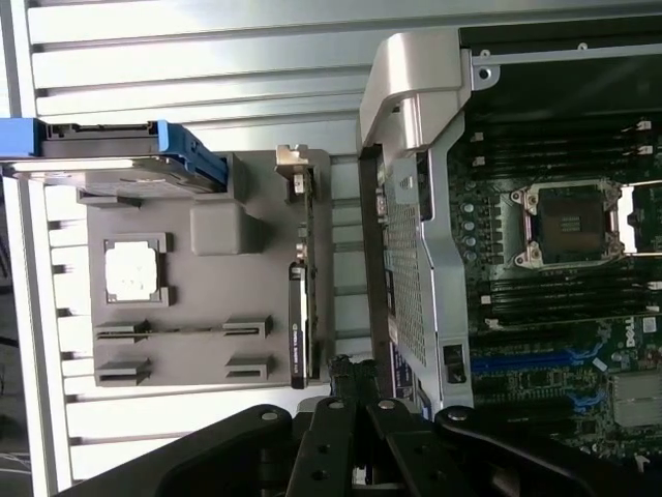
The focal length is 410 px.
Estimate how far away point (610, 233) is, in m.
0.35
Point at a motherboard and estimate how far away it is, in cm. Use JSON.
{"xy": [557, 199], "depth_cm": 35.2}
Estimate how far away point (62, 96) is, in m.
0.37
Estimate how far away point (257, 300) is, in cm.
36.7
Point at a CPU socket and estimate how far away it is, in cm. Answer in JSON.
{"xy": [571, 220], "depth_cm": 35.3}
